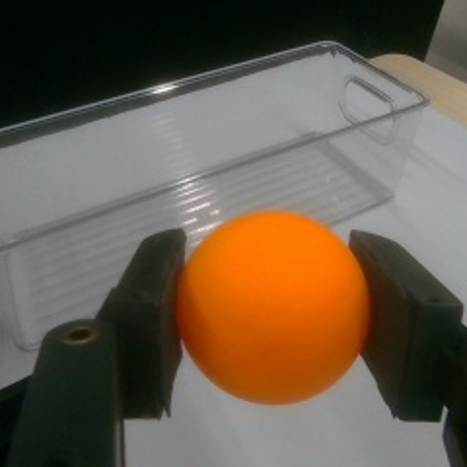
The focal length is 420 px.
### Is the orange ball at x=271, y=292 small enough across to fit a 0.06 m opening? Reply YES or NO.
YES

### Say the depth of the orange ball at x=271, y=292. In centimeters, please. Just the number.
7.1

